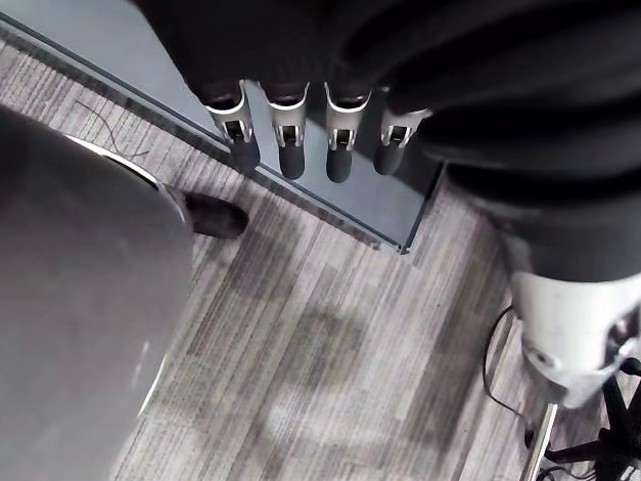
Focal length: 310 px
What's the distance to the spot at column 487, row 357 from the camera position?
(A) 1768 mm
(B) 188 mm
(C) 837 mm
(D) 396 mm
=> C
What depth does the camera see the spot at column 13, row 237 at?
(A) 121 mm
(B) 76 mm
=> A
Does the spot at column 342, row 92 lie beyond 90 mm of the camera?
(A) No
(B) Yes
=> B
Any idea how far the spot at column 259, row 60 is from the spot at column 529, row 299?
(A) 106 mm
(B) 54 mm
(C) 210 mm
(D) 27 mm
=> A
How far is the spot at column 408, row 355 from where the picture was taken?
(A) 5786 mm
(B) 747 mm
(C) 1478 mm
(D) 2925 mm
=> B
